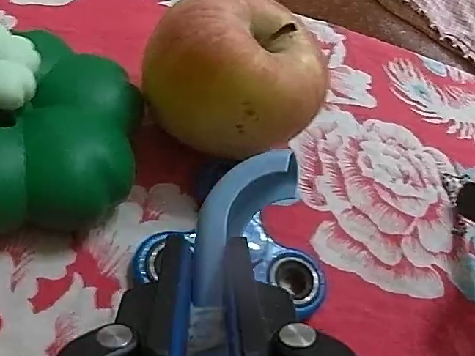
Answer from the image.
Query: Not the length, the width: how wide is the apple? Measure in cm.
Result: about 6.6 centimeters
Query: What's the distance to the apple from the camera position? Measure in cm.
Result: about 15.3 centimeters
